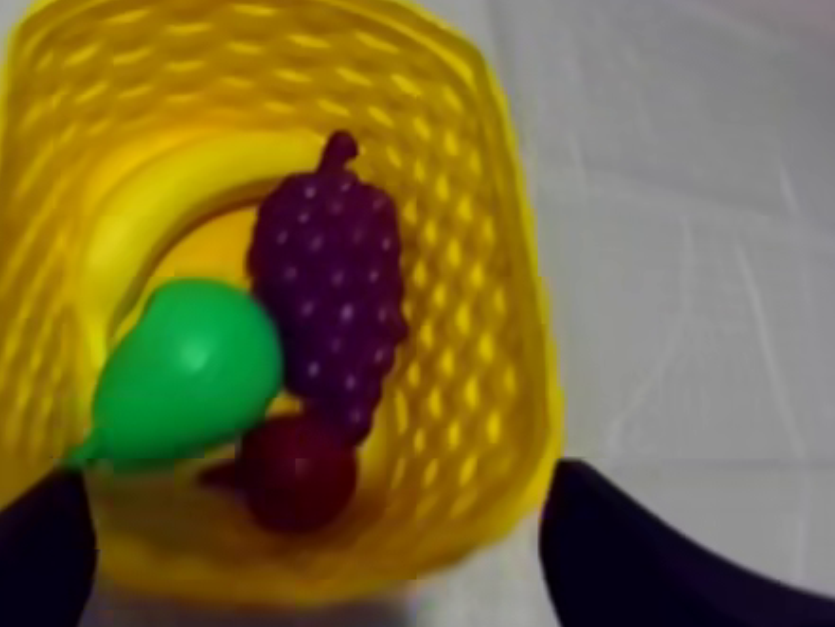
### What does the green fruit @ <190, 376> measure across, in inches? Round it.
2 inches, roughly.

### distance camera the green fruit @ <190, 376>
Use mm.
That's 236 millimeters.

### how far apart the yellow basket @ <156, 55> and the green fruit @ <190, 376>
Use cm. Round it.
Looks like 13 centimeters.

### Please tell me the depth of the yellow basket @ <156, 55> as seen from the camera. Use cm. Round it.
About 27 centimeters from the camera.

